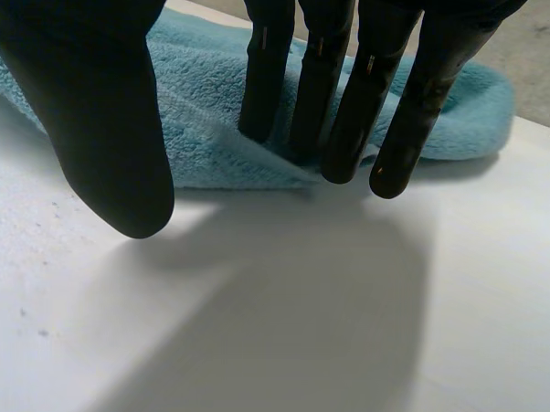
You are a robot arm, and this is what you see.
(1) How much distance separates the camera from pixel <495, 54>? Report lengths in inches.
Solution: The camera is 19.9 in from pixel <495, 54>.
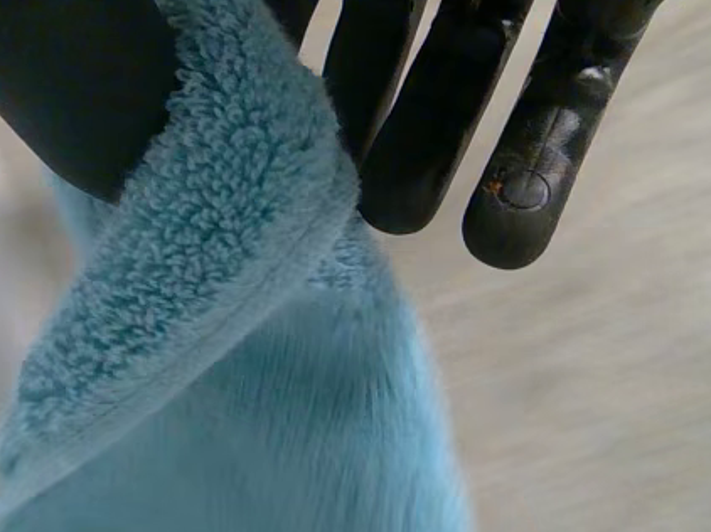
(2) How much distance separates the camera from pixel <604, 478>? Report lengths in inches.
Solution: The camera is 21.9 in from pixel <604, 478>.
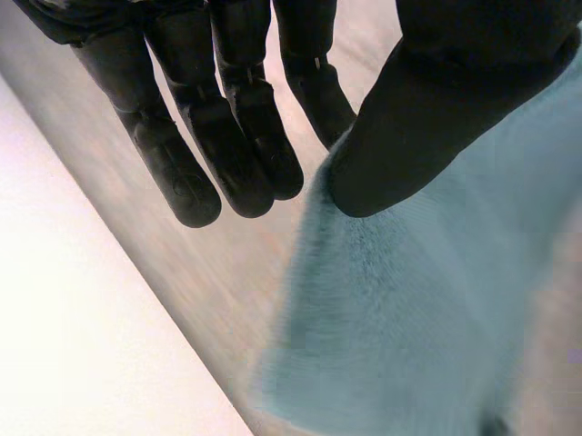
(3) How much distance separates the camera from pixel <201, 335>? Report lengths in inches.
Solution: The camera is 23.7 in from pixel <201, 335>.
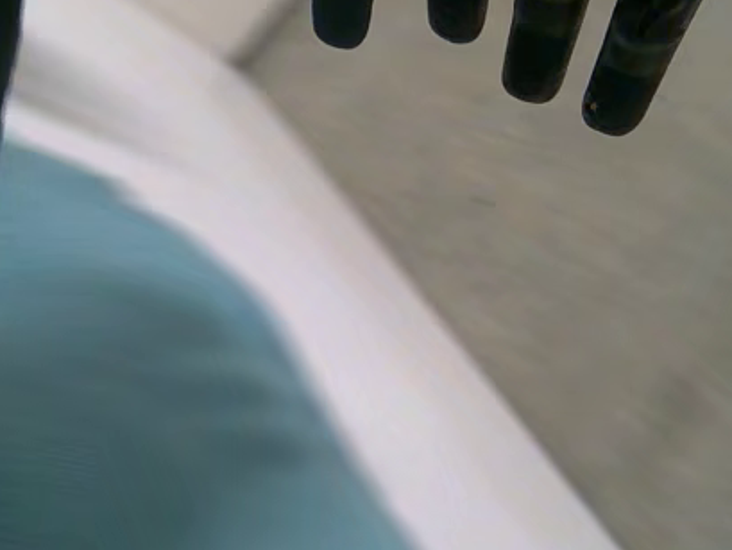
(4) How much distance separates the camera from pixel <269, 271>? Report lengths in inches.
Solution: The camera is 18.9 in from pixel <269, 271>.
